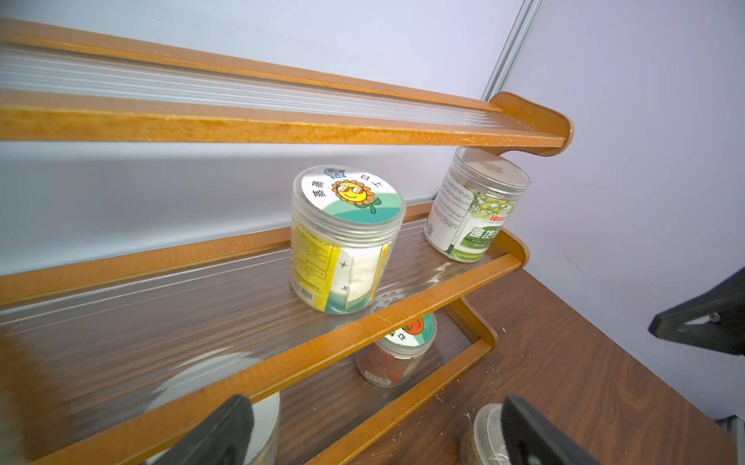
TCP correction for the white-lidded jar at <347, 207> - left: 0.7 inches and up: 1.1 inches
camera-to-tomato jar at <389, 359> distance - 11.3 inches
fingertips to the white-lidded jar at <347, 207> along approach axis - 4.3 inches
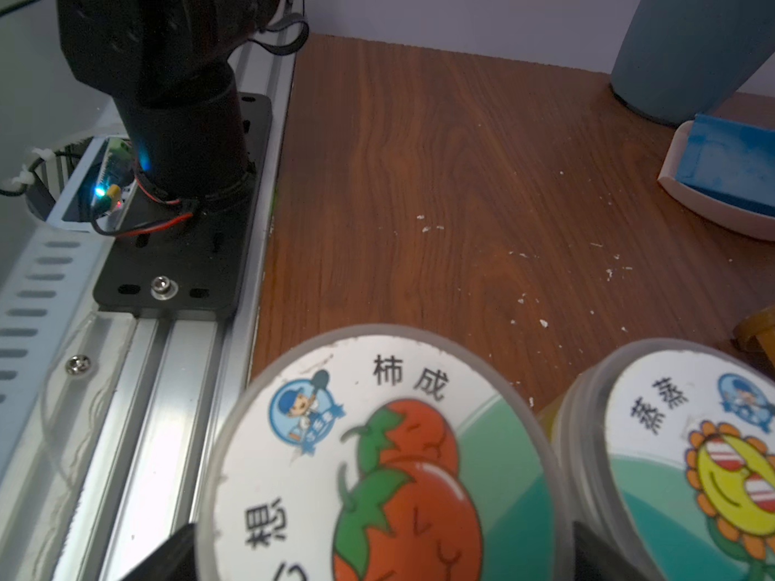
TCP correction for the sunflower-lidded jar at <716, 484> - right: 3.7 inches and up: 0.4 inches
camera-to-tomato-lid container at <334, 511> distance - 2.7 inches
fingertips to the sunflower-lidded jar at <716, 484> along approach axis - 0.4 inches
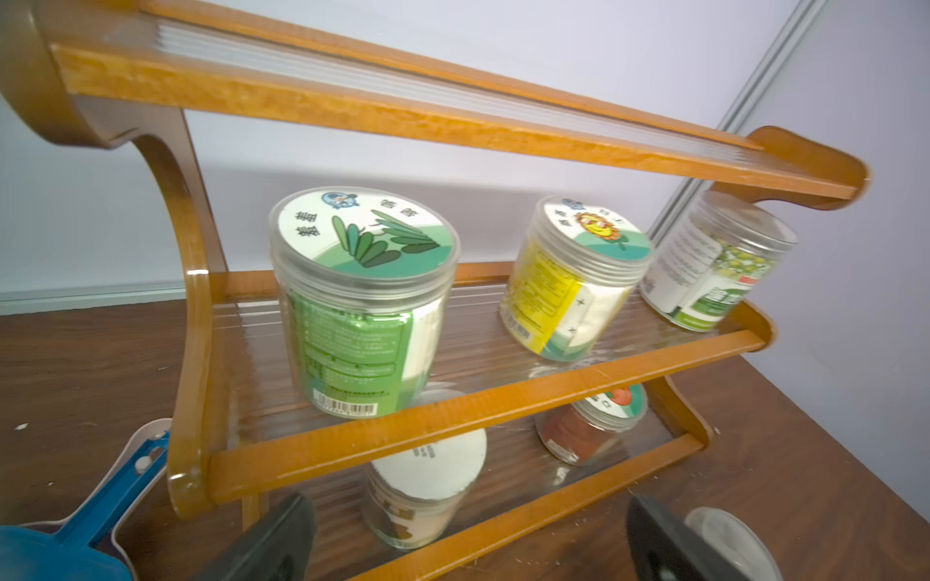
TCP correction for the green-lidded jar at <363, 249> - left: 1.8 inches and up: 1.7 inches
camera-to-white-lidded jar at <582, 263> distance - 7.9 inches
fingertips to the green-lidded jar at <363, 249> along approach axis - 3.1 inches
